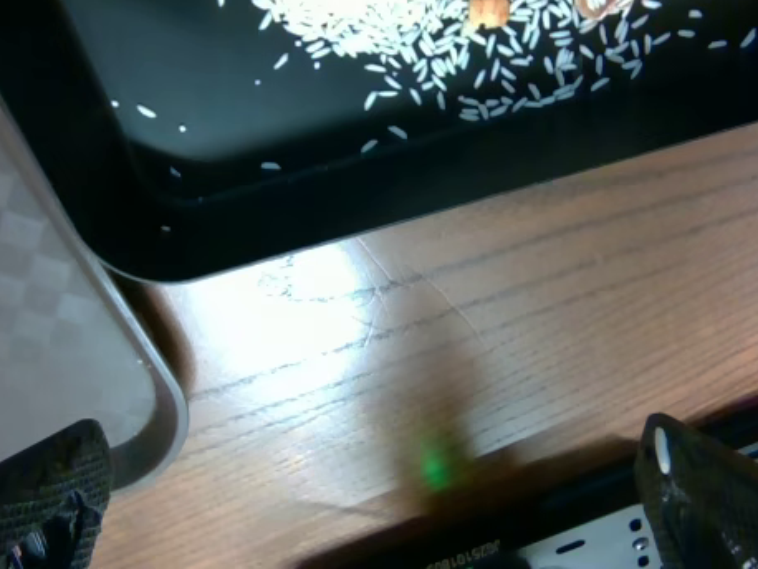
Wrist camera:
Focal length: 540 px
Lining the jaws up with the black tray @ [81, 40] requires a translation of 3.4 in left and 2.6 in up.
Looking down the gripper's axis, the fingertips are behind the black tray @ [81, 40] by 4.0 in.
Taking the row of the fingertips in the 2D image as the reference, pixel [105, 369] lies above it.
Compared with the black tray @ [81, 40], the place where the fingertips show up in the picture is lower.
